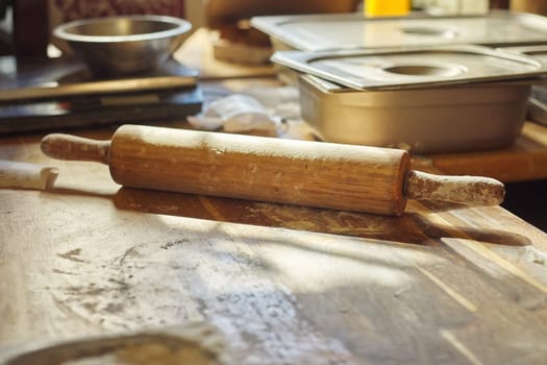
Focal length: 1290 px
What's the camera depth reading for the metal mixing bowl located at 124,42? I need it in m.
Answer: 1.59m
Tell me how far into the scene the metal tray lid located at 412,66 sits, measured from the camera. I need it in m.
Answer: 1.50m
Which of these is closer to the viewer: the spot at 135,145 or the spot at 346,299?
Answer: The spot at 346,299
Find the real distance, not the image one, between the metal tray lid located at 412,66 and the metal mixing bowl located at 124,42. I need it in m.
Answer: 0.36m
